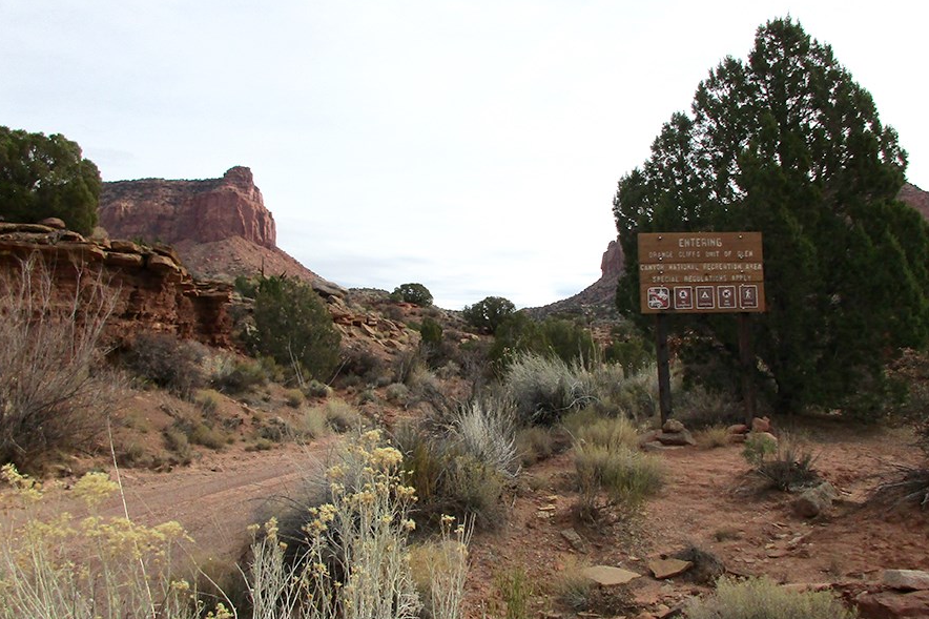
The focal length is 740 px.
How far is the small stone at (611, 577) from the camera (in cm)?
486.7
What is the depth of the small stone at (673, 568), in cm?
499.2
